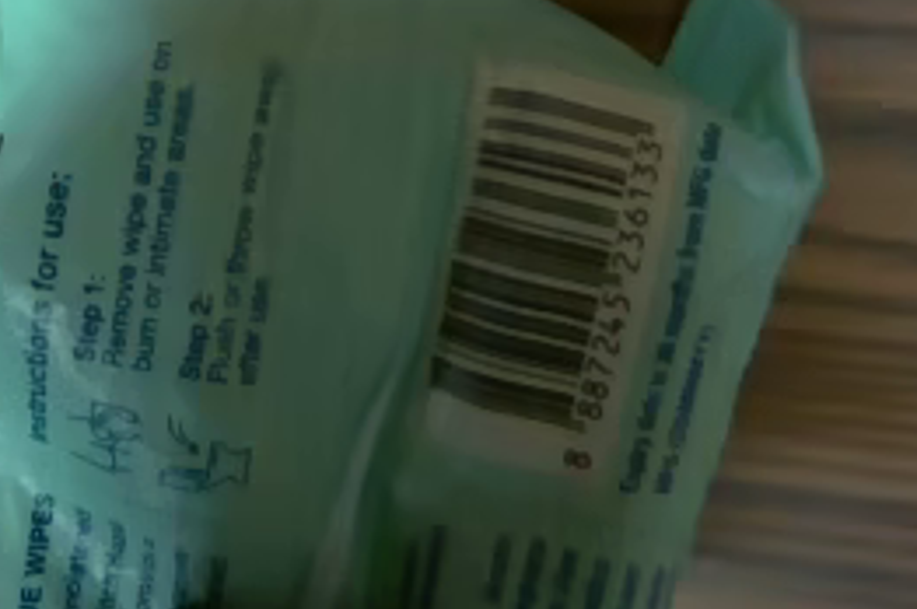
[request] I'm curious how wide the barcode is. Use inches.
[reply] ~0.6 inches.
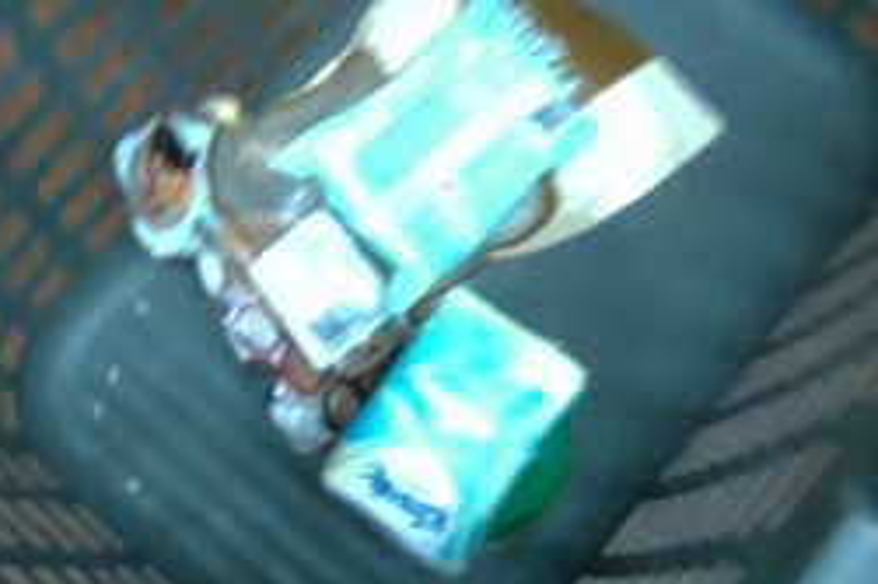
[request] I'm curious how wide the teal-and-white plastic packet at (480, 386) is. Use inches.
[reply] ~2.0 inches.
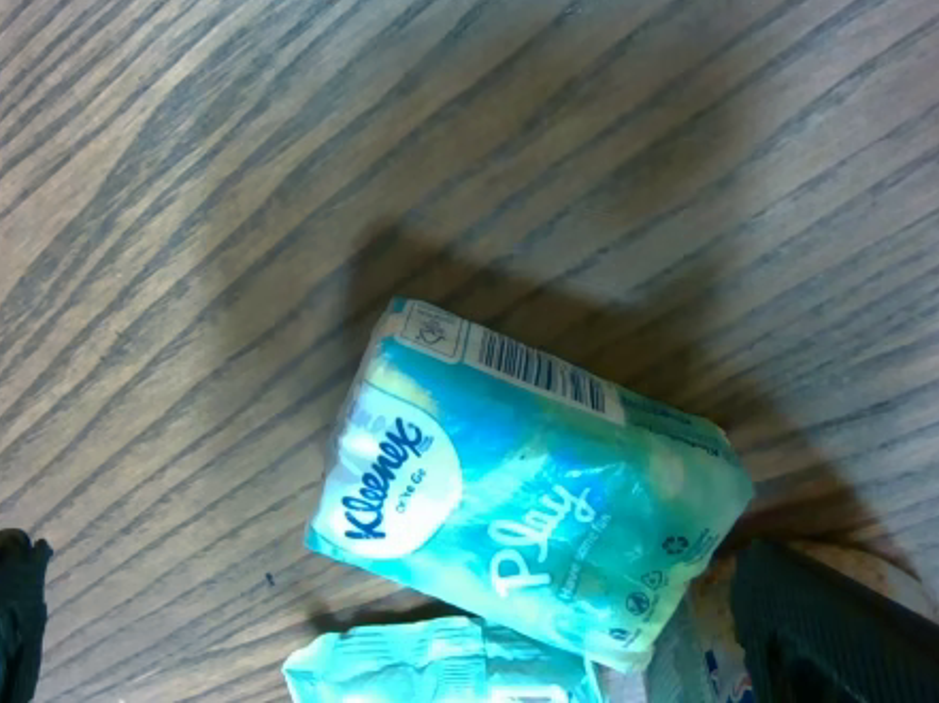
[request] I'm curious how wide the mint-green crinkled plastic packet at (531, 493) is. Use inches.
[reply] ~2.9 inches.
